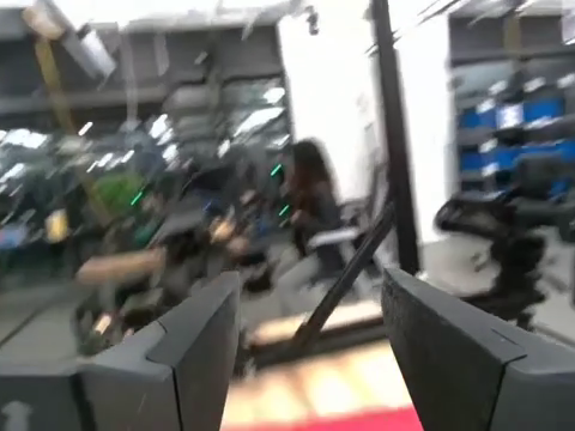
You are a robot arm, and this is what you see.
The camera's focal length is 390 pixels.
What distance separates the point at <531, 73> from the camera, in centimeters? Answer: 480.0cm
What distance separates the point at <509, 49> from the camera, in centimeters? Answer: 477.0cm
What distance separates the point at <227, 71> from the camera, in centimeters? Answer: 457.3cm
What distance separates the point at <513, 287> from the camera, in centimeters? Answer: 76.7cm
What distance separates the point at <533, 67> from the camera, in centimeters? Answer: 480.1cm
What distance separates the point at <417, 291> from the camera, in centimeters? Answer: 9.0cm
